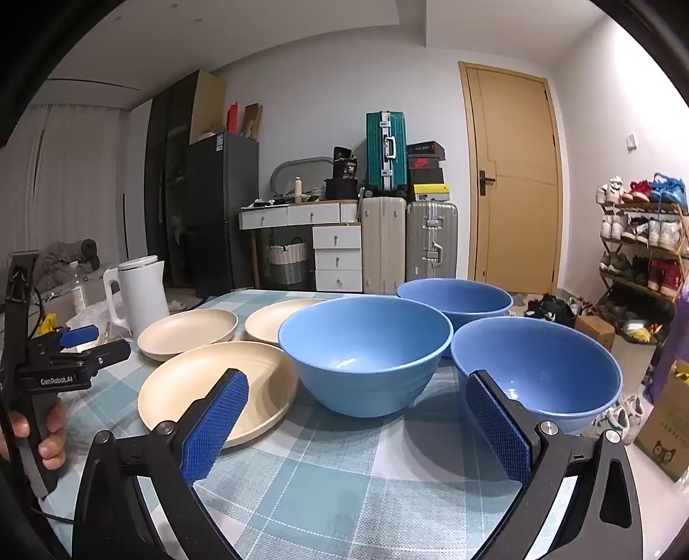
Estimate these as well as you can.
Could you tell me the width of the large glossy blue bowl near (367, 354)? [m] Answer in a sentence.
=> Edge to edge, the large glossy blue bowl near (367, 354) spans 0.116 m.
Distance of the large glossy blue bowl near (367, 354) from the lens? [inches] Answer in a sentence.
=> From where the picture was taken, the large glossy blue bowl near (367, 354) is about 12.4 in away.
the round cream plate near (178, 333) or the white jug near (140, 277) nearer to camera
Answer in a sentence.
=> Between the round cream plate near (178, 333) and the white jug near (140, 277), the one that comes first in depth is the round cream plate.
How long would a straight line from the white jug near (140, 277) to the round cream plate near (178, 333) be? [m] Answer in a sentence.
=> The distance of the white jug near (140, 277) from the round cream plate near (178, 333) is about 0.304 m.
